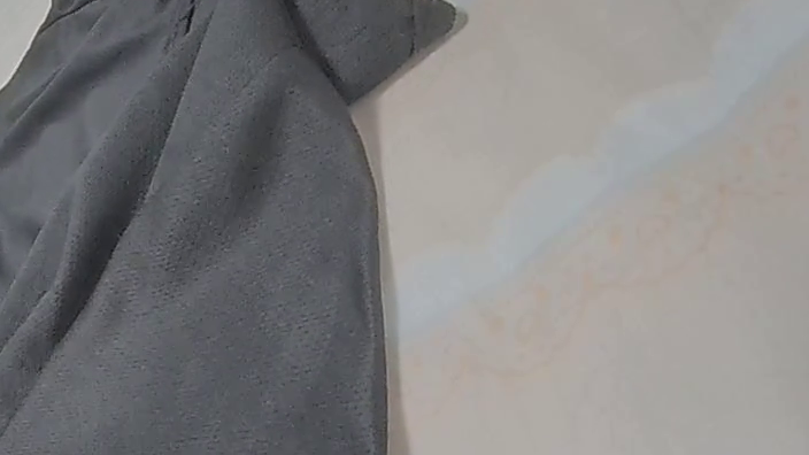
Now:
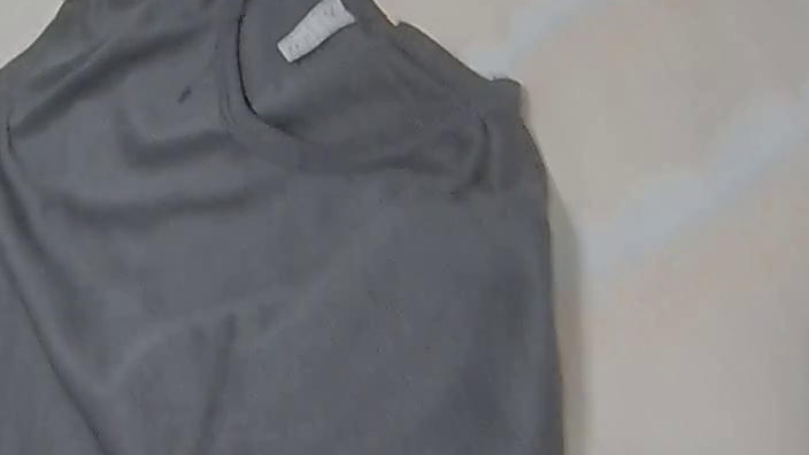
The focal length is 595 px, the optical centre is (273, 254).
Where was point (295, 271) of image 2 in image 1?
[235, 268]
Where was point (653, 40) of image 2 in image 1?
out of view
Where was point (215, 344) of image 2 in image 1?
[154, 358]
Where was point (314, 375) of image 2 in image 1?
[251, 384]
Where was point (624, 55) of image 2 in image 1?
out of view
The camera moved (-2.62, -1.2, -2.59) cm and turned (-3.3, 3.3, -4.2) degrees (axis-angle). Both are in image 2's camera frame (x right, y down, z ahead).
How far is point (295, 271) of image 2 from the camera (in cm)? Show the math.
In image 1: (235, 268)
Lens distortion: small
Without the rotation = (235, 268) rotated by (3.3, -3.3, 4.2) degrees = (201, 230)
Parallax in x = 201 - 295 = -94 px
Pixels from centre = 201 - 273 = -72 px
Depth = (focal length * move right - pixels from centre * move ahead) / parallax = (595 * (-2.62) - (-72) * (-2.59)) / (-94) = (-1558.9 - 186.48) / (-94) = -1745.38 / (-94) = 18.6 cm
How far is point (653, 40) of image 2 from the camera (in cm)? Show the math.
In image 1: out of view, so can't triangulate
Estimated depth ~ 14.6 cm
